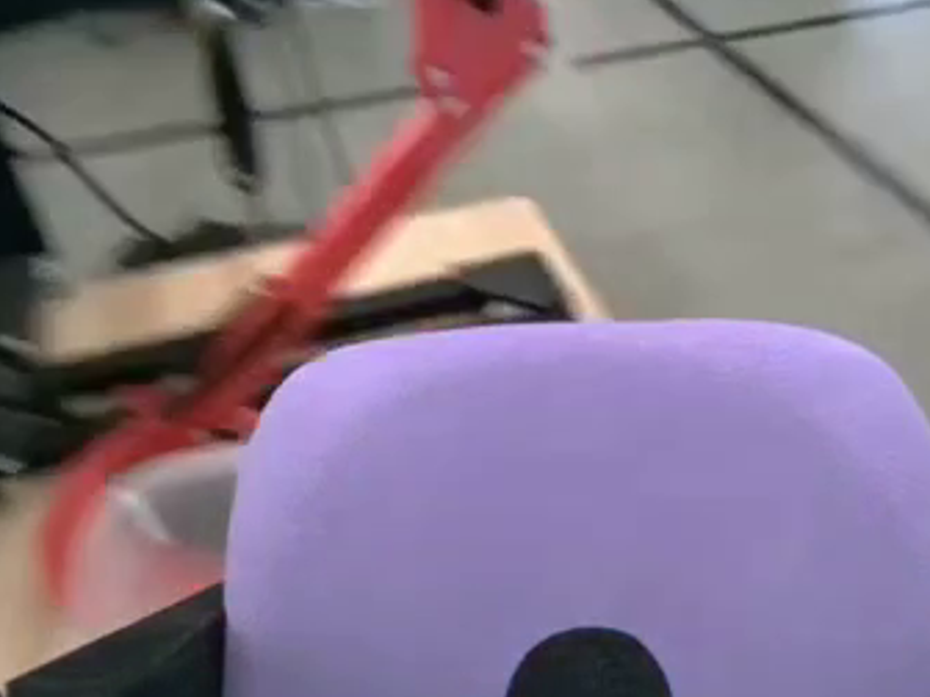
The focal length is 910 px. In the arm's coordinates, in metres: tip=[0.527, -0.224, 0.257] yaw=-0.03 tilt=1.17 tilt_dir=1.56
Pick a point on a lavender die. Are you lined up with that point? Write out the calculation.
Lavender die: pixel (585, 629)
Going straight down, the gripper lands at: (594, 618)
Gap right in the picture ≈ -0.002 m
Gap up in the picture ≈ -0.013 m
Picture right, in the arm's axes = (cos(yaw), sin(yaw)) = (cos(-0.03), sin(-0.03)) = (1.000, -0.030)
Picture up, in the arm's axes = (-sin(yaw), cos(yaw)) = (0.030, 1.000)
Move = gap right × picture right + gap up × picture up = -0.002 × (1.000, -0.030) + (-0.013) × (0.030, 1.000) = (-0.002, -0.013) m
Target = tip + move = (0.527, -0.224) + (-0.002, -0.013) = (0.525, -0.237) m
Length of the move = √((-0.002)² + (-0.013)²) = 0.013 m
Lined up (within 0.02 m)? 0.013 < 0.02, so yes
